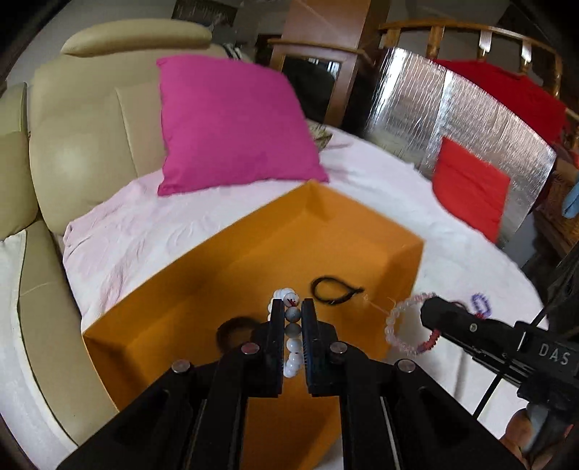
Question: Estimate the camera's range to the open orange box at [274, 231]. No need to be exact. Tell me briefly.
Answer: About 13 inches from the camera.

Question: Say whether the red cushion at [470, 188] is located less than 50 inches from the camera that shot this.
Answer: Yep

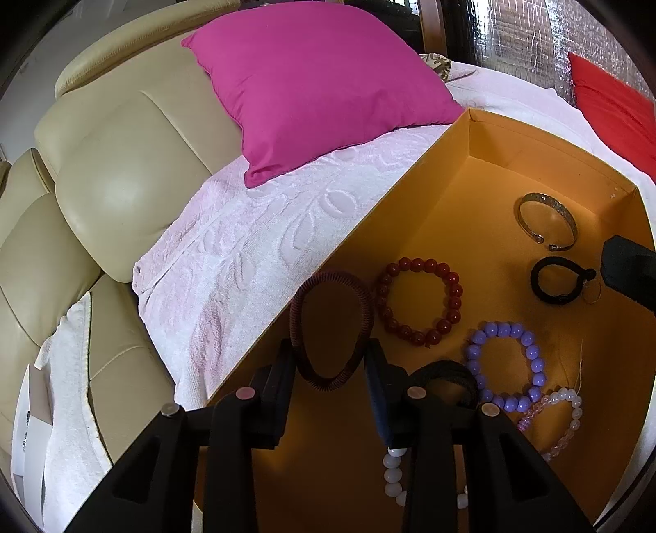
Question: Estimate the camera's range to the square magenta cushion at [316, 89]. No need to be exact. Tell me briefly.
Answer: About 9 inches from the camera.

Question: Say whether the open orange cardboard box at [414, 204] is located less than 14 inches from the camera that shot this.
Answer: Yep

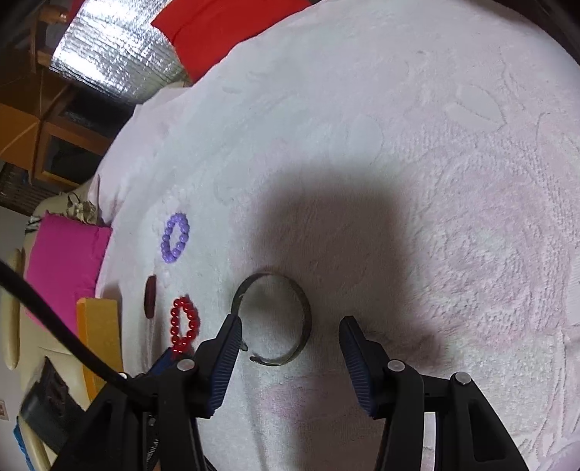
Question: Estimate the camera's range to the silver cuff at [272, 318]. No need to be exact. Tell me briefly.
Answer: About 6 inches from the camera.

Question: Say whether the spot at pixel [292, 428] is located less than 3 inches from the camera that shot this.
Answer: Nope

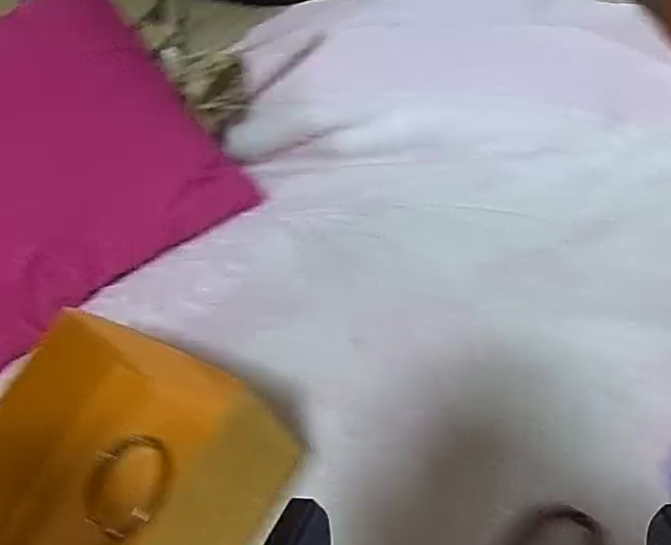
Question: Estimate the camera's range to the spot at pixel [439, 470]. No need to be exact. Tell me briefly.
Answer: About 11 inches from the camera.

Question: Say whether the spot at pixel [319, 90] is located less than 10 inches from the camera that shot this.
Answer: Nope

